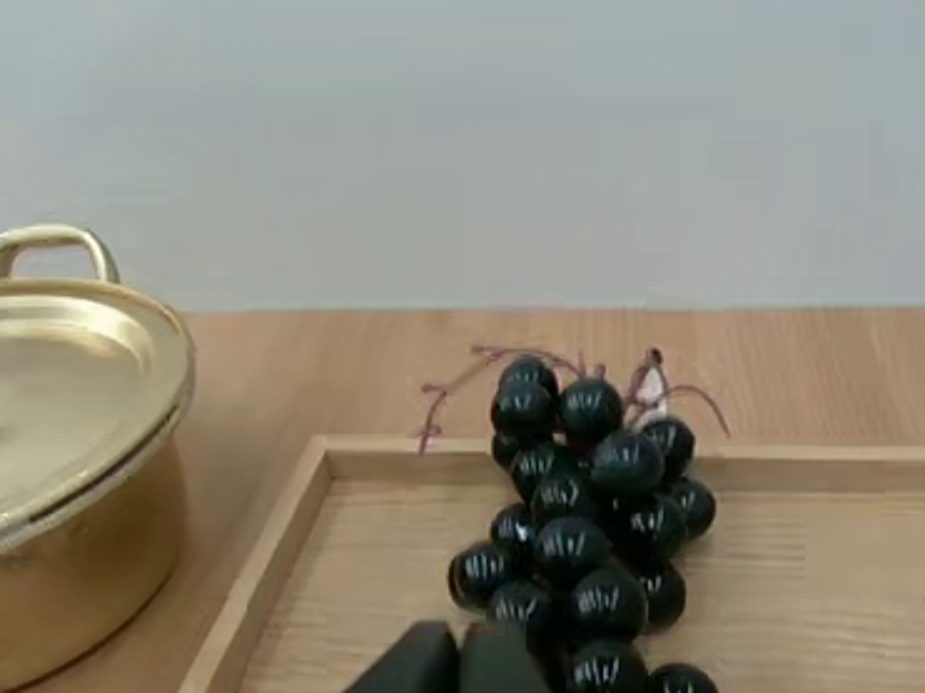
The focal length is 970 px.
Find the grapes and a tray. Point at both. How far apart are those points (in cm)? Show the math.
Grapes: pixel (587, 559), depth ≈ 26.4 cm
Tray: pixel (891, 621), depth ≈ 30.1 cm
Difference across the image ≈ 9.9 cm
Depth difference = 30.1 - 26.4 = 3.7 cm
Total distance = sqrt(difference across the image^2 + depth difference^2) = sqrt(9.9^2 + 3.7^2) = 10.6 cm
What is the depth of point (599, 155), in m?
0.451
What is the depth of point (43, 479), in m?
0.280
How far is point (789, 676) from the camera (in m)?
0.286
